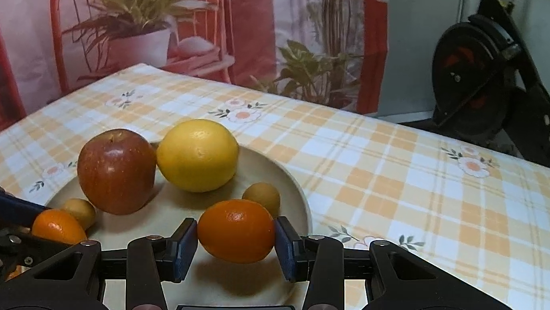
Input: If the apple is struck on the side facing toward the yellow fruit at (265, 194), which way does it get knocked from the camera's view, right or left?
Output: left
Input: Drag the apple horizontally toward the nearest side edge of the frame. Which of its sides is at the front, right or left?
Output: left
